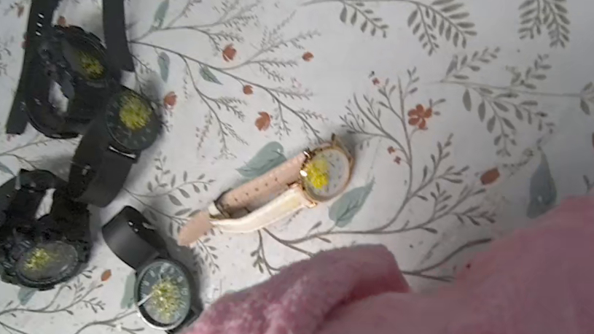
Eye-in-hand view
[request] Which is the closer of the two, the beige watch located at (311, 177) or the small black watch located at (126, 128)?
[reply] The beige watch
